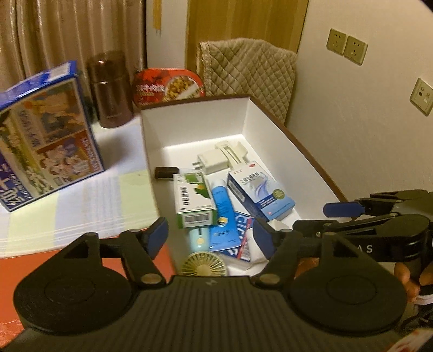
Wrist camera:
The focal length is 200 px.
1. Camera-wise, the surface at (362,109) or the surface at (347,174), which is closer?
For the surface at (362,109) versus the surface at (347,174), closer to the camera is the surface at (362,109).
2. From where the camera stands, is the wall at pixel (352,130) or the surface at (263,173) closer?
Comparing how far the wall at pixel (352,130) and the surface at (263,173) are from the camera, the nearer is the surface at (263,173).
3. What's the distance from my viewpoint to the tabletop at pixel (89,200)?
In camera coordinates, the tabletop at pixel (89,200) has a depth of 34.1 cm.
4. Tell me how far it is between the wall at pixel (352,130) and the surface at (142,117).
The actual distance between the wall at pixel (352,130) and the surface at (142,117) is close to 71.8 cm.
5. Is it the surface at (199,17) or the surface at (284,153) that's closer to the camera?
In the comparison between the surface at (199,17) and the surface at (284,153), the closer to the camera is the surface at (284,153).
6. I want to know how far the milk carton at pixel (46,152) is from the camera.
From the look of it, the milk carton at pixel (46,152) is 27.5 cm from the camera.
